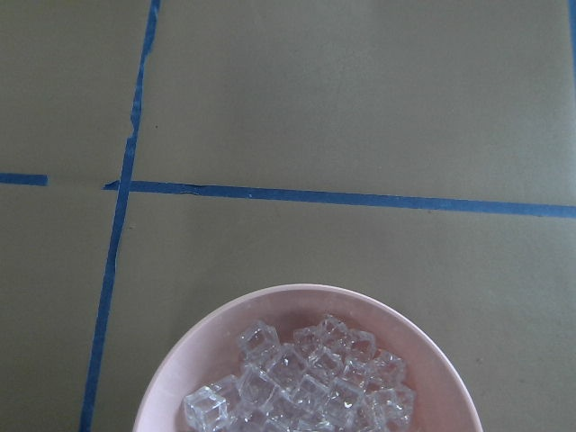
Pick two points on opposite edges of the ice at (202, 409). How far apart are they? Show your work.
Physical span: about 2.8 cm
Opposite edges: (184, 412), (225, 406)
Span in pixels = sqrt((225 - 184)^2 + (412 - 406)^2) = 41 px
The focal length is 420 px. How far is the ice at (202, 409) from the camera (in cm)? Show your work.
Depth = focal length * physical span / span in pixels = 420 * 2.8 / 41 = 28.7 cm
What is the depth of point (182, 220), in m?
0.36
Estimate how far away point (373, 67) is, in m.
0.39
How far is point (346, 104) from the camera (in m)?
0.38
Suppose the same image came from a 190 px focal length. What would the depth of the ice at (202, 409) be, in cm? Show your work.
Depth = focal length * physical span / span in pixels = 190 * 2.8 / 41 = 13.0 cm
